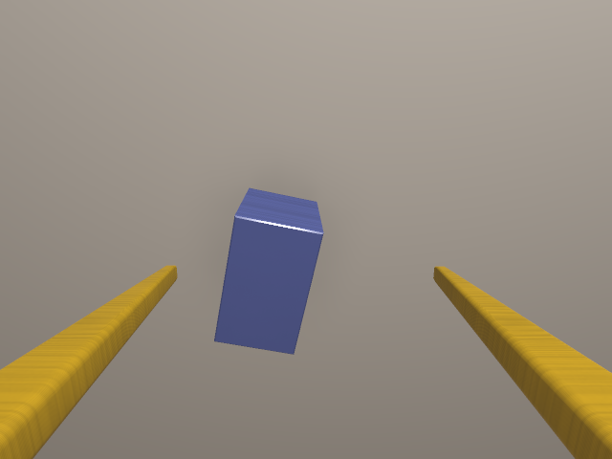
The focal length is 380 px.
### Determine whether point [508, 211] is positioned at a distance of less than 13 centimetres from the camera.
Nope

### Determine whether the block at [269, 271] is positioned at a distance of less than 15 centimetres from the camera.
Nope

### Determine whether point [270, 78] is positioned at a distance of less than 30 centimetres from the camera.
Yep

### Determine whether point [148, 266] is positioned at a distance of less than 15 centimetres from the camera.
Nope

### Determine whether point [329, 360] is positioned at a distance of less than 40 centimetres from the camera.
Yep

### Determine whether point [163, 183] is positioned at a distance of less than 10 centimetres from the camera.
Nope

